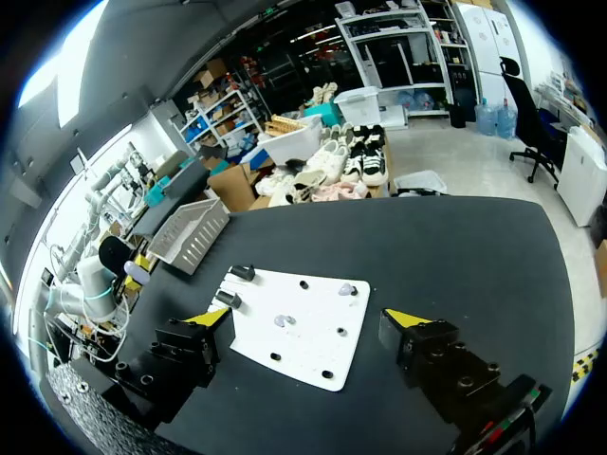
Query: Is the gap between the camera and the spot at pixel (467, 300) smaller than 9 cm?
Result: no
Query: Tell me the distance from the camera to the spot at pixel (302, 124).
Result: approximately 116.5 cm
Query: Straight-line distance, the spot at pixel (141, 295) to the spot at pixel (302, 124)?
Result: approximately 129.8 cm
Query: If I'm looking through this camera, how far away is the spot at pixel (214, 275)?
Result: approximately 44.1 cm
Query: The spot at pixel (240, 183) — depth?
Result: approximately 157.9 cm
Query: What's the distance from my viewpoint to the spot at pixel (383, 291)?
Result: approximately 26.1 cm
Query: Measure how far the spot at pixel (240, 183) and the spot at pixel (467, 300) are from each other.
Result: approximately 167.9 cm
Query: Work out which of the spot at pixel (449, 169) and the spot at pixel (141, 295) is closer to the camera.
Result: the spot at pixel (141, 295)
